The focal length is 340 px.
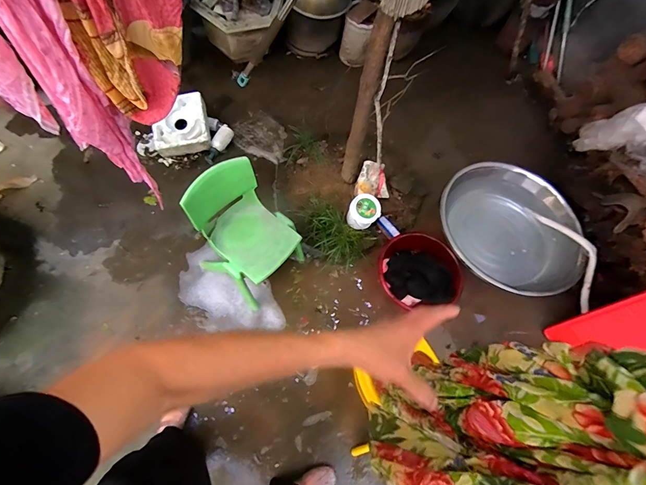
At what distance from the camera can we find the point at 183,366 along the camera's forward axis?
0.991 ft

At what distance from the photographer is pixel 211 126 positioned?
5.365 ft

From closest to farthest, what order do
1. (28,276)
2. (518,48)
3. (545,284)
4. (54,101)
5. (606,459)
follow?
(606,459), (54,101), (28,276), (545,284), (518,48)

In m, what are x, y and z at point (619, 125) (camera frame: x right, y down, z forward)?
(1.082, -0.433, 1.296)

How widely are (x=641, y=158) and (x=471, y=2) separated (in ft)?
4.129

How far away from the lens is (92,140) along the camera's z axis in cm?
85.4

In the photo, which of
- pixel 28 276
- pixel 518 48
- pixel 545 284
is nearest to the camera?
pixel 28 276

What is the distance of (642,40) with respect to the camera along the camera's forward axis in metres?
1.432

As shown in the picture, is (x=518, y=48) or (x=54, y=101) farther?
(x=518, y=48)

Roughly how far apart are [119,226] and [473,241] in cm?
158.5

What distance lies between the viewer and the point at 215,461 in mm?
1135

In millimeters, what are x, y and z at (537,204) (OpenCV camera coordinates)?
(928, -168, 1528)

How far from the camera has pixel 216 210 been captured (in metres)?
1.165

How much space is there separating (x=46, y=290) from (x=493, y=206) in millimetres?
1868

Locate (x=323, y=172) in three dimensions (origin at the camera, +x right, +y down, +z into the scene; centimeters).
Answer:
(-0.1, -35.1, 168.2)

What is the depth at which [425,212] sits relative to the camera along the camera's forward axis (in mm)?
1740

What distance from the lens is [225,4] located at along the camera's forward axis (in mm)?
1630

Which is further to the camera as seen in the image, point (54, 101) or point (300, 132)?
point (300, 132)

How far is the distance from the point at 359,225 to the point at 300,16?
118.6 centimetres

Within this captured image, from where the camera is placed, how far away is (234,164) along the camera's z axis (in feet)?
3.605

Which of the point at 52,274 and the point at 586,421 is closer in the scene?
the point at 586,421

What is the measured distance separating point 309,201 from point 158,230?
68.2 cm

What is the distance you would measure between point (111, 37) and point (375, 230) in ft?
3.769
